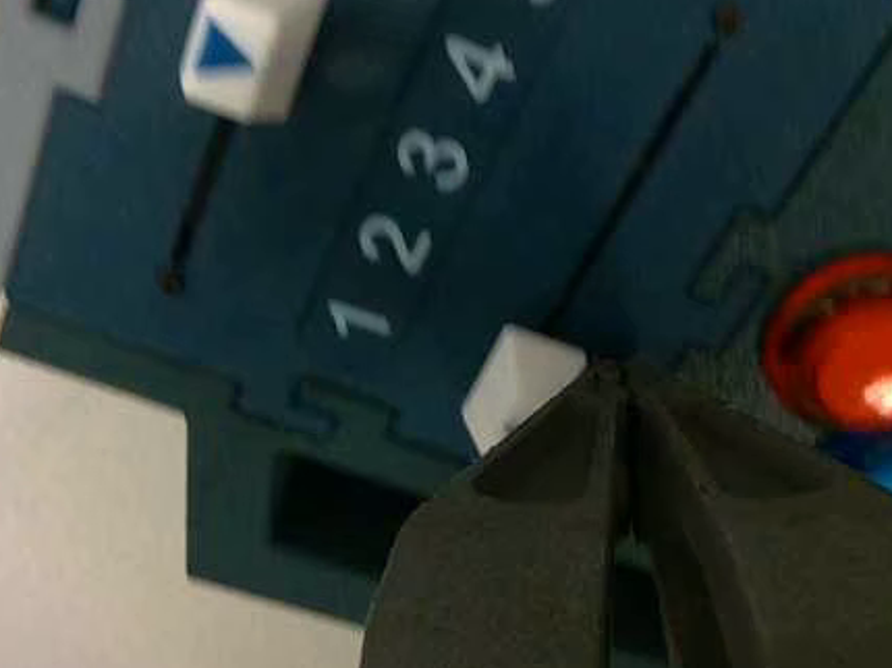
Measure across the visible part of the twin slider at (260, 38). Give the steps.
Physical span ≈ 1.5 cm
Edge pixels: (193, 16), (309, 55)
Span in pixels = √((309 - 193)² + (55 - 16)²) = 122 px
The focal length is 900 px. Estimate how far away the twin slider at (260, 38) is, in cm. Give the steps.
Depth = focal length · physical span / span in pixels = 900 · 1.5 / 122 = 11.1 cm
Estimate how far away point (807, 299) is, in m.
0.141
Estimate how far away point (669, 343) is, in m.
0.146
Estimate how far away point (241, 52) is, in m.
0.105
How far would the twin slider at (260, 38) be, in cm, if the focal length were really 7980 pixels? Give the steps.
Depth = focal length · physical span / span in pixels = 7980 · 1.5 / 122 = 98.1 cm
